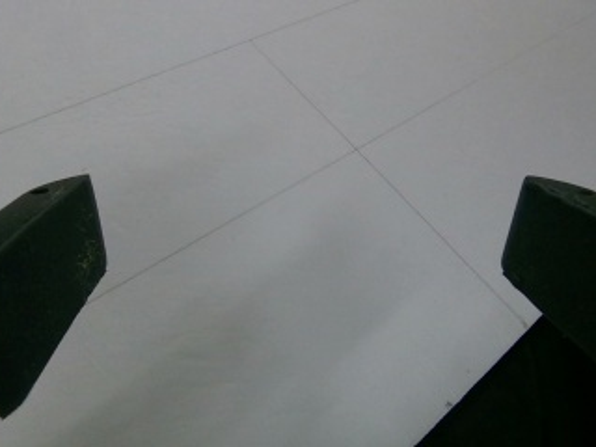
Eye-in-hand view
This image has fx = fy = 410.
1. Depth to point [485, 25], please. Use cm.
27.4
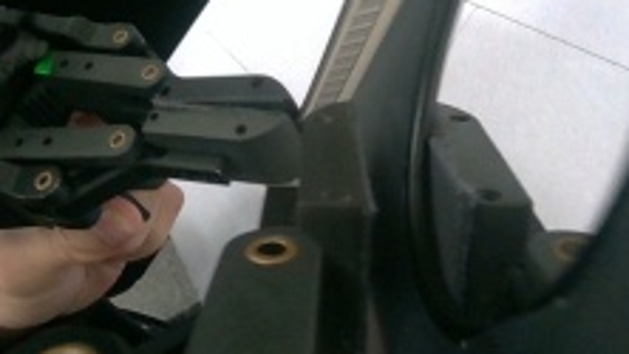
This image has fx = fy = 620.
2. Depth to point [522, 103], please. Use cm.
22.7
